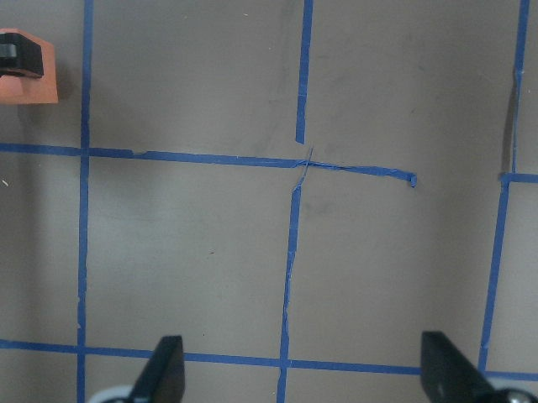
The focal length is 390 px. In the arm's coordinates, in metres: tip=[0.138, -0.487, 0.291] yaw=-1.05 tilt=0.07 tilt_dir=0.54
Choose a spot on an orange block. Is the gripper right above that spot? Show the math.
Orange block: at (18, 90)
Where the gripper would land: (284, 244)
Error right in the image ≈ -0.249 m
Error up in the image ≈ 0.163 m
Image right, in the arm's axes = (cos(yaw), sin(yaw)) = (cos(-1.05), sin(-1.05)) = (0.498, -0.867)
Image up, in the arm's axes = (-sin(yaw), cos(yaw)) = (0.867, 0.498)
Move = error right · image right + error up · image up = -0.249 · (0.498, -0.867) + 0.163 · (0.867, 0.498) = (0.017, 0.297) m
Target = tip + move = (0.138, -0.487) + (0.017, 0.297) = (0.155, -0.190) m
Length of the move = √(0.017² + 0.297²) = 0.297 m
Lined up (within 0.02 m)? 0.297 ≥ 0.02, so no
